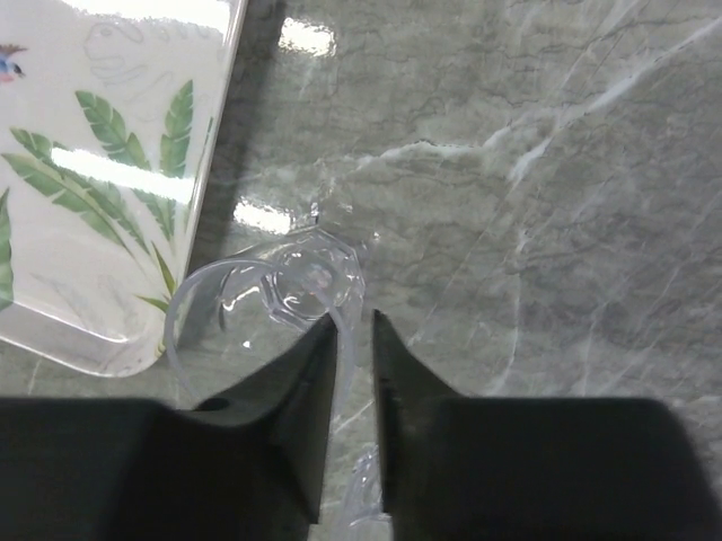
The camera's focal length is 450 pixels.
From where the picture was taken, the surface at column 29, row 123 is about 19.9 cm away.
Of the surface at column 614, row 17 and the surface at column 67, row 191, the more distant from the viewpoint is the surface at column 67, row 191.
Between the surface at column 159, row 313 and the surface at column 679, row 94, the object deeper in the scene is the surface at column 159, row 313.
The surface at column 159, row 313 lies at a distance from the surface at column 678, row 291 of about 24.1 cm.
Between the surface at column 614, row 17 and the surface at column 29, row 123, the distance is 24.6 cm.
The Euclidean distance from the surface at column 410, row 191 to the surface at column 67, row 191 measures 16.1 cm.
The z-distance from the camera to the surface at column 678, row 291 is 18.4 cm.
